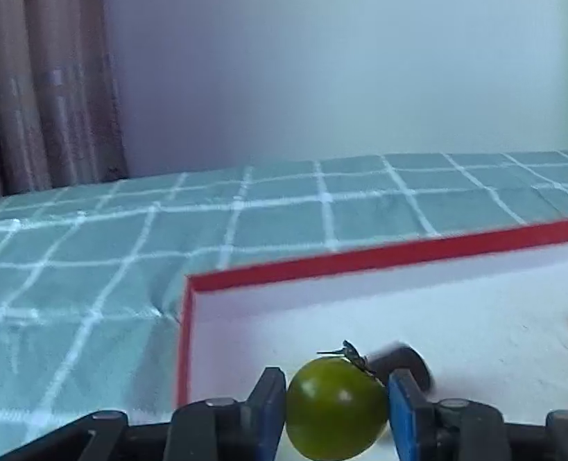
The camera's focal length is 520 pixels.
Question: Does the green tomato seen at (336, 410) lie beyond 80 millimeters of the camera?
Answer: Yes

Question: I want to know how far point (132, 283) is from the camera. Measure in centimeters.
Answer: Around 40.1 centimeters.

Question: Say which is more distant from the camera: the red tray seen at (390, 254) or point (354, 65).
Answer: It would be point (354, 65).

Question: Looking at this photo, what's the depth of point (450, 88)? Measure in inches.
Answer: Around 43.6 inches.

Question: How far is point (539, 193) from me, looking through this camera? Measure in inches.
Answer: Roughly 20.4 inches.

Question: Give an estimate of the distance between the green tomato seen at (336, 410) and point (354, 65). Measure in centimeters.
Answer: Best guess: 111.1 centimeters.

